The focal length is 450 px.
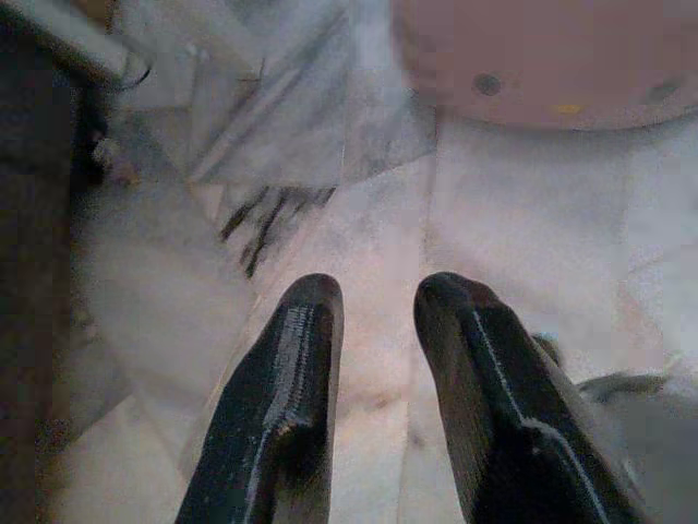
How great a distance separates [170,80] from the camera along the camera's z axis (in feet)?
2.756

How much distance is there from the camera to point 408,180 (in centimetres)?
69.3

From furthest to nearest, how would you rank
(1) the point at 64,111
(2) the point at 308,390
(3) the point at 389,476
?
(1) the point at 64,111, (3) the point at 389,476, (2) the point at 308,390

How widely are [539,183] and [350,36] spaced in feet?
1.313

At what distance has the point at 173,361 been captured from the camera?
2.603 ft

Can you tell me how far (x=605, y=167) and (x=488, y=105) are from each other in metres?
0.202

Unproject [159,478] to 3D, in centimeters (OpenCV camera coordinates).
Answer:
(-34.5, 38.6, 78.2)

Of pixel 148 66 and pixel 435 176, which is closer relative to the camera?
pixel 435 176

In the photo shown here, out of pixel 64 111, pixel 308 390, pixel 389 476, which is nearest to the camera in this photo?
pixel 308 390

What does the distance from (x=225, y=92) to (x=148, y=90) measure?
168 millimetres

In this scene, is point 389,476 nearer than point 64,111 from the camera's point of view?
Yes

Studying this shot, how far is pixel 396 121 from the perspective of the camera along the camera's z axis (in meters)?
0.711

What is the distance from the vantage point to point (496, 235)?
2.143 feet

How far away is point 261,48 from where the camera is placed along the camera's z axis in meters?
0.770

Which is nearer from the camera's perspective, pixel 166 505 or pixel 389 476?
pixel 389 476

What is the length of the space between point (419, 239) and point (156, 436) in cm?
58.4

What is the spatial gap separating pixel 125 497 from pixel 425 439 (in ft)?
1.873

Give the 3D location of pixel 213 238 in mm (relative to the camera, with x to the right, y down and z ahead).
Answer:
(-249, -40, 785)

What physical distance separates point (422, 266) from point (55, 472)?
803mm

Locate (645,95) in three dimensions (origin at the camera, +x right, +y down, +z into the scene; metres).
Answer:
(0.342, -0.195, 0.517)

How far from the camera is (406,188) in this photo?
69.2 centimetres

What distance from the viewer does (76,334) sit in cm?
85.6

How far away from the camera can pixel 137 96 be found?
856 millimetres
